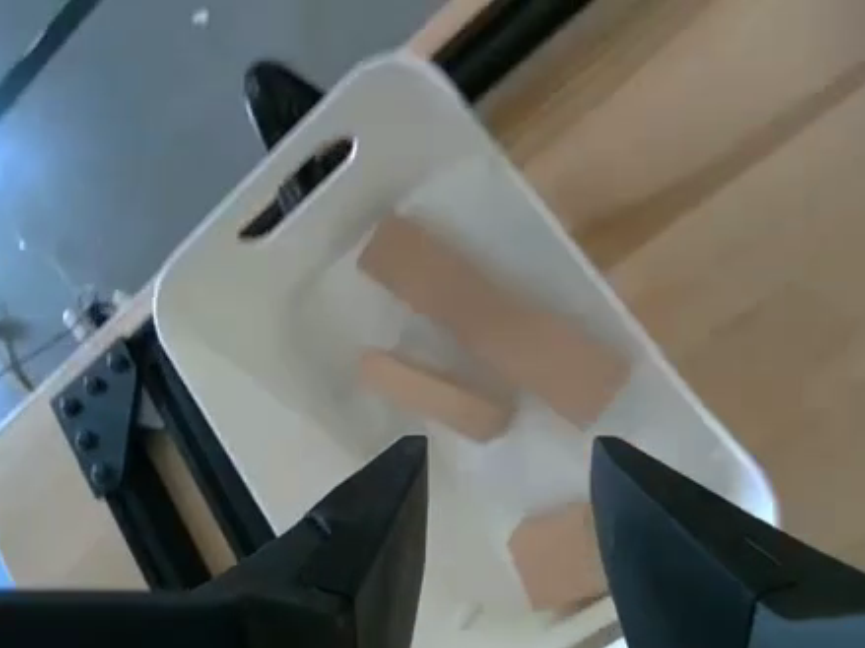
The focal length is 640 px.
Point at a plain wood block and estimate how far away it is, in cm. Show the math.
Pixel: (568, 369)
Edges: (373, 239), (612, 398)
Size in the image = √((612 - 373)² + (398 - 239)²) = 287 px
Physical size ≈ 12.4 cm
Depth = focal length × physical size / size in the image = 640 × 12.4 / 287 = 27.7 cm
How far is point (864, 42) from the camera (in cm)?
23.0
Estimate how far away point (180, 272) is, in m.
0.24
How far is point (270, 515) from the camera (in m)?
0.22
